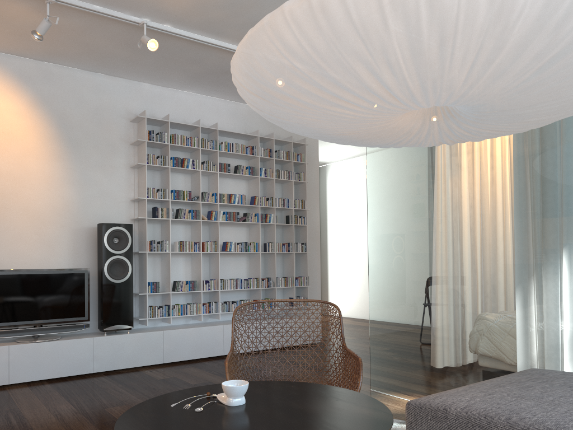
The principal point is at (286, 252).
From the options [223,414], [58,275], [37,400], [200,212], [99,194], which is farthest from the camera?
[200,212]

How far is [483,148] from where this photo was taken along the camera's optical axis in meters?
2.92

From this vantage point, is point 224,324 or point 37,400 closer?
point 37,400

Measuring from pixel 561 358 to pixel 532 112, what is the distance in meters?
1.45

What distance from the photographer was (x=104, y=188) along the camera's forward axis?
474 centimetres

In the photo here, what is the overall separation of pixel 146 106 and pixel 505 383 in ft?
14.0

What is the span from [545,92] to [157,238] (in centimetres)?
411

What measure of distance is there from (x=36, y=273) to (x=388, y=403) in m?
3.05

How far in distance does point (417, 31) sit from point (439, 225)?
2.08 m

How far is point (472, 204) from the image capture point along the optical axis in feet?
9.77

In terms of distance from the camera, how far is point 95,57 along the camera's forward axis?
14.4ft

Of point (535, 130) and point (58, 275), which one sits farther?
point (58, 275)

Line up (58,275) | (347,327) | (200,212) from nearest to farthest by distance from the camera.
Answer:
(58,275), (200,212), (347,327)

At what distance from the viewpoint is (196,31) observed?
3906mm

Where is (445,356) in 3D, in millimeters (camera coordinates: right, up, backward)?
(1007, -662, -3130)

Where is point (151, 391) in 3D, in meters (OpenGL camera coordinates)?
(-1.02, -1.04, -3.72)

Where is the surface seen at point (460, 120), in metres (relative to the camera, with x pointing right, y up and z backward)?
(0.65, 0.50, -1.86)

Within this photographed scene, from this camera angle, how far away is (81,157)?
4.62 metres

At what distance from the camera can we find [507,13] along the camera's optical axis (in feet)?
3.85

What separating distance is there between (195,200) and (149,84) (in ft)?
4.10

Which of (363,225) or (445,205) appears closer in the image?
(445,205)

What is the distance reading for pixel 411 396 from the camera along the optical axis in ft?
11.0

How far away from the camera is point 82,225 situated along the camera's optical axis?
4606 mm
